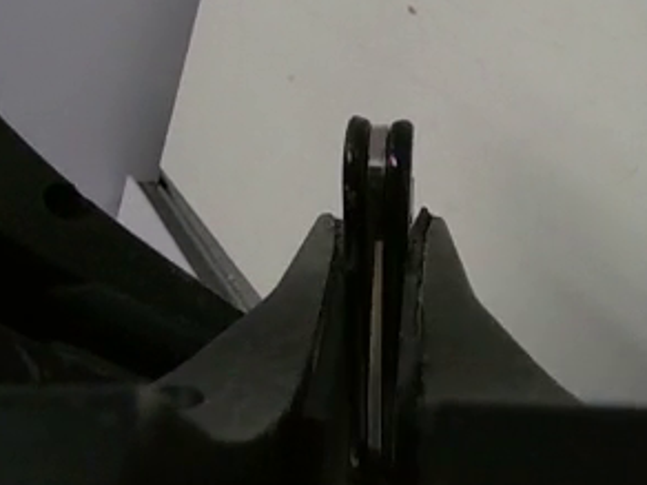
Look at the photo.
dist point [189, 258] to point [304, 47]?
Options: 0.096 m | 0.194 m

0.194 m

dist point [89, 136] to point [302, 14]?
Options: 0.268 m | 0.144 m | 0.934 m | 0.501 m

0.268 m

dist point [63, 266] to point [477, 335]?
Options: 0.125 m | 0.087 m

0.087 m

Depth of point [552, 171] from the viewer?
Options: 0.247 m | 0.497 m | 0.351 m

0.351 m

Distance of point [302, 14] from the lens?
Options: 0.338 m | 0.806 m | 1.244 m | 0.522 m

0.522 m

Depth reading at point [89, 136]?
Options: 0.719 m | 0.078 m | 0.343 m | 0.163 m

0.719 m

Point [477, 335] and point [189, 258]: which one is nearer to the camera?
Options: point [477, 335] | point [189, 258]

point [477, 335]

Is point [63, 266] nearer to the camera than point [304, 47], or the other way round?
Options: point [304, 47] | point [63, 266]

point [63, 266]

